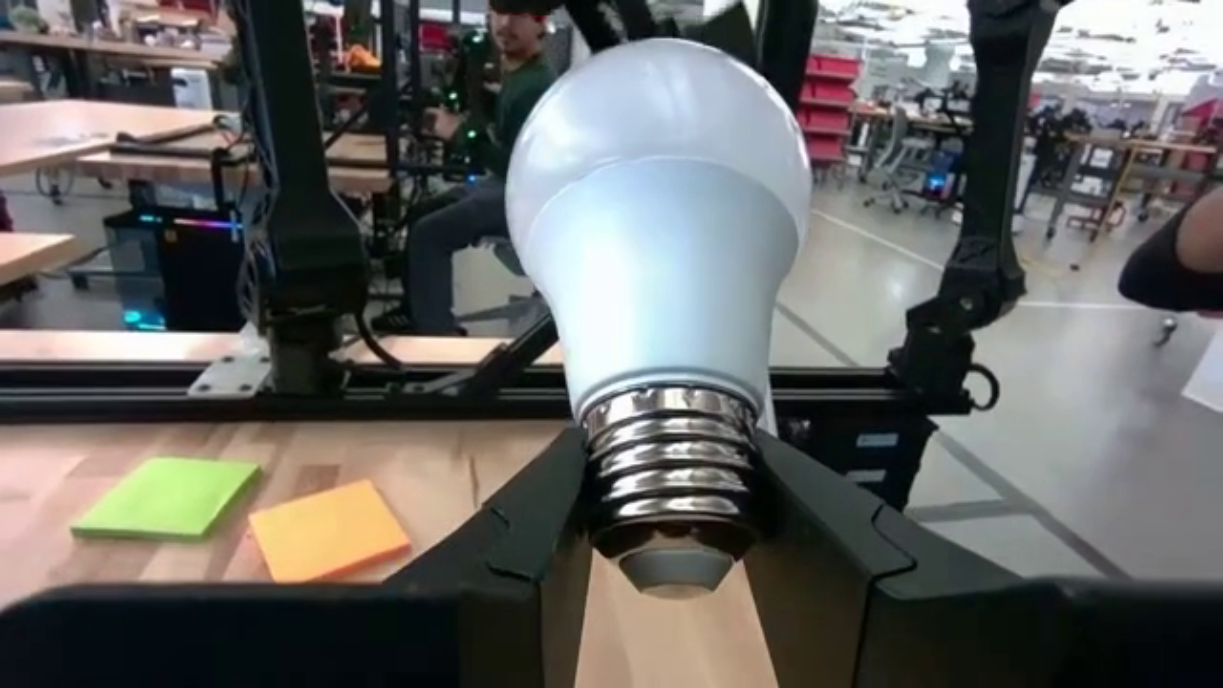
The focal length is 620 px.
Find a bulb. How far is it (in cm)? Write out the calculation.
Position in the image: (660, 180)
Endpoints: (601, 551), (682, 41)
Size in the image = √((682 - 601)² + (551 - 41)²) = 516 px
Real size ≈ 8.4 cm
Distance = focal length × real size / size in the image = 620 × 8.4 / 516 = 10.1 cm
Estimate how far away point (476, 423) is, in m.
0.52
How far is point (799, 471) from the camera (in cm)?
8.6
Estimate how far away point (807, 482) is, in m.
0.08
